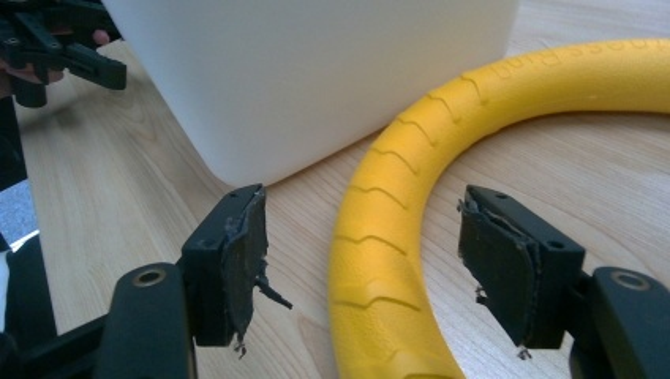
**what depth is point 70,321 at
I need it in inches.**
7.1 inches

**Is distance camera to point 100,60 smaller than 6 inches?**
no

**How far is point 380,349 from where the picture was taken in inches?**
4.3 inches

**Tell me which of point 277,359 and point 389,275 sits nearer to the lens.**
point 389,275

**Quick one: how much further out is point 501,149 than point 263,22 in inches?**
2.4 inches

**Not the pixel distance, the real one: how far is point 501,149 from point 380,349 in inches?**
6.1 inches

